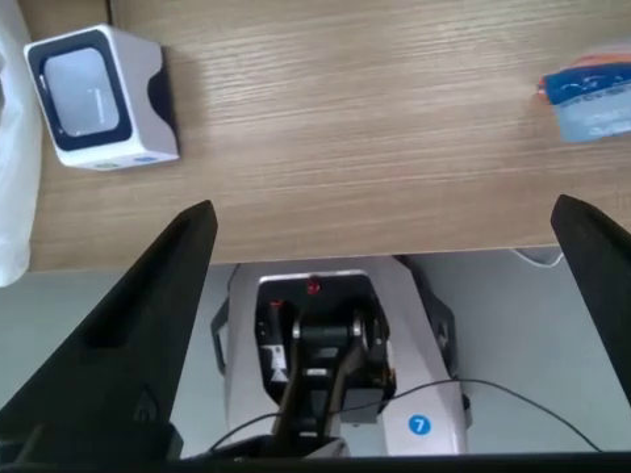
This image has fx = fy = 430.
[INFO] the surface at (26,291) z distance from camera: 152.6 cm
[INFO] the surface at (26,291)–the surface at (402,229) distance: 157.0 cm
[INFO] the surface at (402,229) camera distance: 37.1 cm
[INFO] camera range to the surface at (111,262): 46.7 cm
